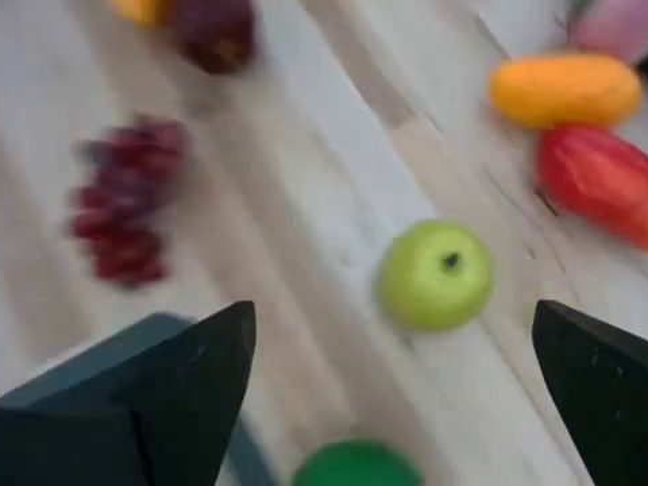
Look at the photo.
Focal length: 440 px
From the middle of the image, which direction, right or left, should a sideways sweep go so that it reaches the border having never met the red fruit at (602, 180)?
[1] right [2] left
[2]

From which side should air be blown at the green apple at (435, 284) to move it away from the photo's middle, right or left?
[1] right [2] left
[2]

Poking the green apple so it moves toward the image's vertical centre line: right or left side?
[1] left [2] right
[2]

